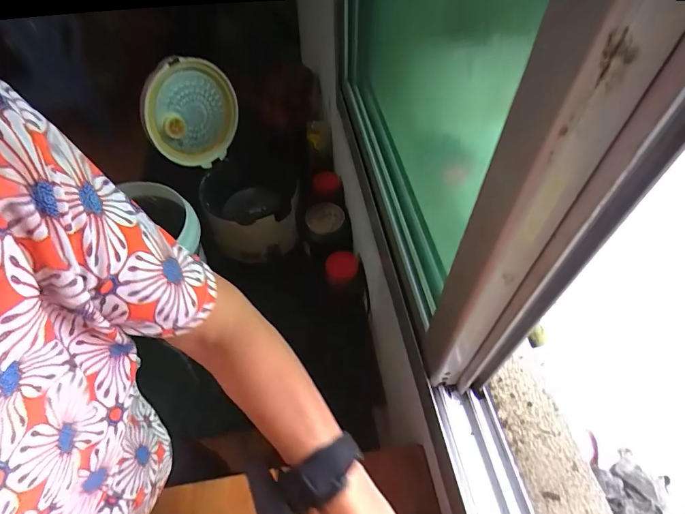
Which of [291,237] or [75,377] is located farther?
[291,237]

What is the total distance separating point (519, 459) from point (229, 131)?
84.9cm

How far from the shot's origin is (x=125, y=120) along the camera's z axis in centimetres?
79.4

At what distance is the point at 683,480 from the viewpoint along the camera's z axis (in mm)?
1018

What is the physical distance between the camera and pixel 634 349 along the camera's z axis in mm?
1050

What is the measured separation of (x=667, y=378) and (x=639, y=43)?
123.9 centimetres

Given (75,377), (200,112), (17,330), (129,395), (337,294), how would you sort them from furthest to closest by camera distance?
(337,294)
(200,112)
(129,395)
(75,377)
(17,330)

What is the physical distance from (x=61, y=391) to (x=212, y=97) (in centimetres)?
76.4

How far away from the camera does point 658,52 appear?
0.163m

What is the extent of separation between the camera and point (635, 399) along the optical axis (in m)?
1.067

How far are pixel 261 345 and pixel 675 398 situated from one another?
1242mm

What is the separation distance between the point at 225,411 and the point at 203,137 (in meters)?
0.613

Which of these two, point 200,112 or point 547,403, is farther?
point 200,112

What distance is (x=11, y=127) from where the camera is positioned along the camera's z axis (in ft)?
0.594

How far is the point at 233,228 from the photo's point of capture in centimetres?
87.5

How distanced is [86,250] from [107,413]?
0.457ft

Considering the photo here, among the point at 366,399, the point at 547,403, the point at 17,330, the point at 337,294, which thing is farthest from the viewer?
the point at 337,294

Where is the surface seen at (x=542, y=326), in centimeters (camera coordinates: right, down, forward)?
(59.2, 20.5, 114.4)

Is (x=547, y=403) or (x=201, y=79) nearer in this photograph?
(x=547, y=403)

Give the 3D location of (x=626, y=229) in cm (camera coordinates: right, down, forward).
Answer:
(65.7, -6.4, 89.5)

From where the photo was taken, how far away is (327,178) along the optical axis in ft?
3.291

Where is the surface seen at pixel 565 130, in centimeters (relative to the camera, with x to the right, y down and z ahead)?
(10.9, -6.2, 19.0)

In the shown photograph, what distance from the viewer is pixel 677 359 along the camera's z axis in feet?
3.376
